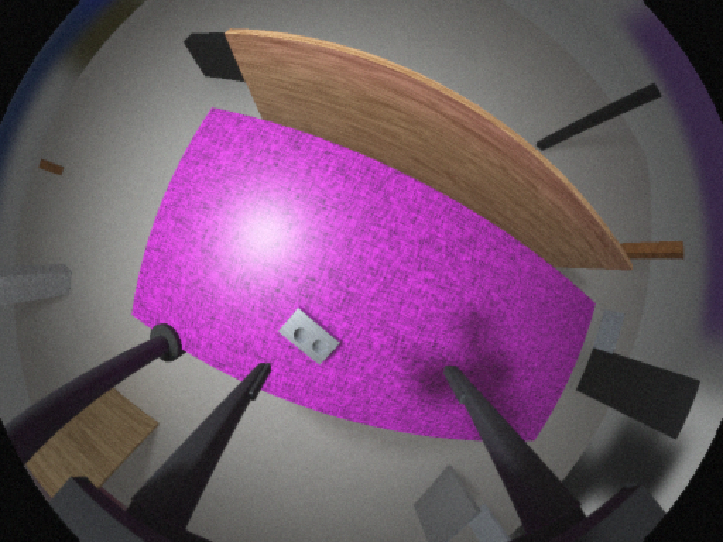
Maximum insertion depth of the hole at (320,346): 2 centimetres
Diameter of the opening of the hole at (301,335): 3 centimetres
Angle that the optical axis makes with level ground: 83°
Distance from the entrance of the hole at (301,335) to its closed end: 2 centimetres
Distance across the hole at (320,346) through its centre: 3 centimetres
